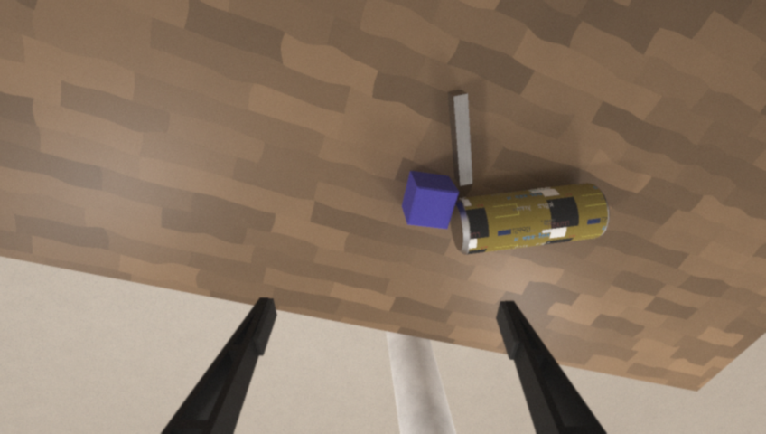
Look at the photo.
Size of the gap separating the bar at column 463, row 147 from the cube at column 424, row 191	0.6 cm
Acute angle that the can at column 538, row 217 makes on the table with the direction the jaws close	5 deg
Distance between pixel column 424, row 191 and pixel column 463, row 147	5.1 cm
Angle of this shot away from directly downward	30 deg
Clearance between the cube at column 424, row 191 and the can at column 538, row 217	0.6 cm
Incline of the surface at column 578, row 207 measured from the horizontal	41 deg
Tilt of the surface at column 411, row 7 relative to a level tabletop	0 deg
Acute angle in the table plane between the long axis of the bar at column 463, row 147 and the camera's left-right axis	80 deg
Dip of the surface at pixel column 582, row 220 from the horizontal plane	16 deg
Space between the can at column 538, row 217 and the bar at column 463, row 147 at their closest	1.3 cm
